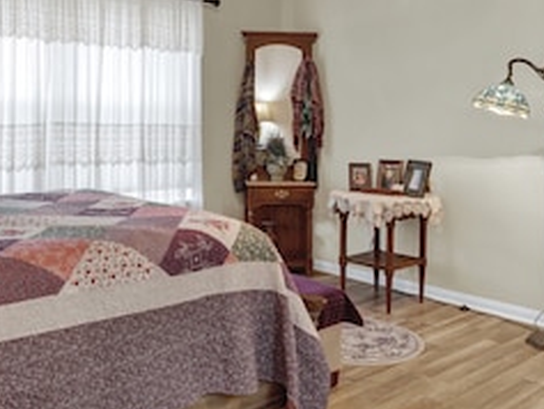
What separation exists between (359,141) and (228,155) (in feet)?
3.43

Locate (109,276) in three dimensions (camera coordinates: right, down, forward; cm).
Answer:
(-50, 21, 196)

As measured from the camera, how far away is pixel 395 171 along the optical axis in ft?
14.1

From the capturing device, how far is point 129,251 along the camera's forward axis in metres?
2.04

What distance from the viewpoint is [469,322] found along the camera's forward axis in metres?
3.95

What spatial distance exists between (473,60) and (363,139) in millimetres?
1059

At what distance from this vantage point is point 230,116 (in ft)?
16.3

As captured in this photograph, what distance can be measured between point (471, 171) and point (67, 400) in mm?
3046

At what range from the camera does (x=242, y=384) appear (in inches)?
89.1

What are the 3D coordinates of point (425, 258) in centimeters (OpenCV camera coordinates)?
(103, 33, 432)

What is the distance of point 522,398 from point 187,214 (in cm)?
173

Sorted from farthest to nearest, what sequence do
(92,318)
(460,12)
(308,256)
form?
1. (308,256)
2. (460,12)
3. (92,318)

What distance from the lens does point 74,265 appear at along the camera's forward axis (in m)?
1.92

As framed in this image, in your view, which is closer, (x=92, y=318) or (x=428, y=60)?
(x=92, y=318)

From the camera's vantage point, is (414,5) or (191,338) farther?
(414,5)

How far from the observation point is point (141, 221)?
7.54 feet

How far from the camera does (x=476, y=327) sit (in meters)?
3.86

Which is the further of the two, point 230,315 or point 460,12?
point 460,12

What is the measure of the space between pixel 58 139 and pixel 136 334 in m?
2.41

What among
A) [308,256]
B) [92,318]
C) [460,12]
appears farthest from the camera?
[308,256]

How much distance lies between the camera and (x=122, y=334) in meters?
1.96

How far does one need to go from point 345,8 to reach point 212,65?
3.74ft

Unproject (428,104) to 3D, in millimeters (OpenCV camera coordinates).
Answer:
(1083, -714, 4300)
